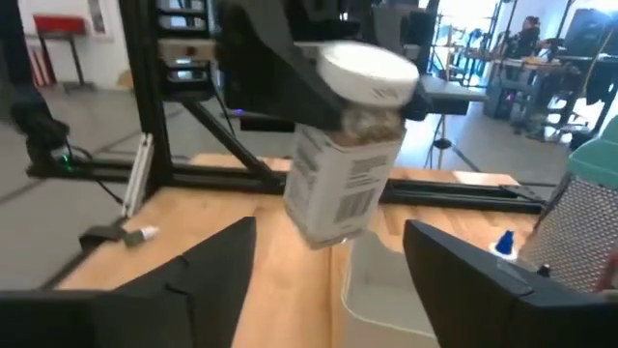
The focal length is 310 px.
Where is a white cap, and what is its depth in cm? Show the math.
Location: (370, 75)
Opposite edges: (318, 63), (415, 85)
Apparent size = √((415 − 318)² + (85 − 63)²) = 99 px
Physical size ≈ 4.2 cm
Distance from the camera = focal length × physical size / apparent size = 310 × 4.2 / 99 = 13.2 cm
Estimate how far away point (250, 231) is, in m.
0.097
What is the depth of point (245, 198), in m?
0.597
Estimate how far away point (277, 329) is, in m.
0.341
